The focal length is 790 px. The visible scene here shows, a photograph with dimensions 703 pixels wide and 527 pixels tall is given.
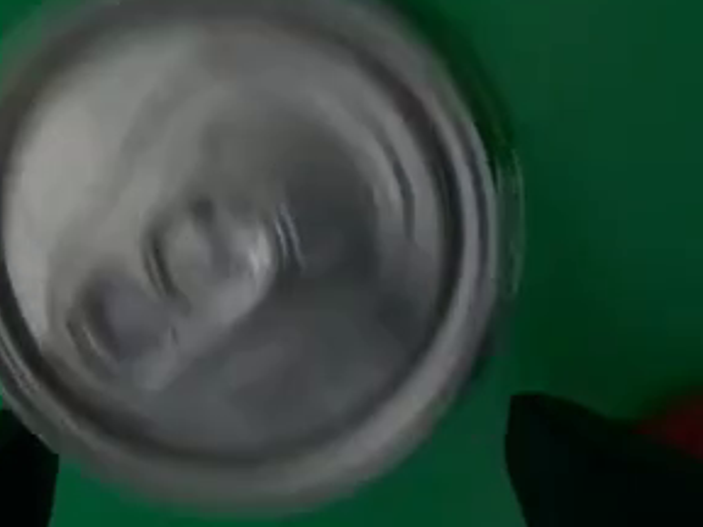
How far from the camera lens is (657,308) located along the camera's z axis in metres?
0.20

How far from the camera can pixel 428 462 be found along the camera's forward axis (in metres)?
0.21

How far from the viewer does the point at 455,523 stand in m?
0.21

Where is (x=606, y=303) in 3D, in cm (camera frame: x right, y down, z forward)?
(6.0, 1.0, 20.4)

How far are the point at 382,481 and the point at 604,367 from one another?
0.203 feet

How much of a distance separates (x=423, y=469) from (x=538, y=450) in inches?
4.35

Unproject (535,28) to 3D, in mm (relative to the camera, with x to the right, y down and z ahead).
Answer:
(41, -54, 193)

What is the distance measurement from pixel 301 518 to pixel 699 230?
12.1 cm

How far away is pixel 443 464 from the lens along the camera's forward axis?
21.0cm

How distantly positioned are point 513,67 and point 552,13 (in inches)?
0.55

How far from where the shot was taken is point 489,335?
8.06 inches

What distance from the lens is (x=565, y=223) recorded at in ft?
0.66

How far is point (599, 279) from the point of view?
0.666ft

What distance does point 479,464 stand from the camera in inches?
8.28

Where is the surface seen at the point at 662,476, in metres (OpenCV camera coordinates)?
(0.030, 0.021, 0.084)

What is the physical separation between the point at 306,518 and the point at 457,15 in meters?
0.13

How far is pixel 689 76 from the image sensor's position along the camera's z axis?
19.5 cm
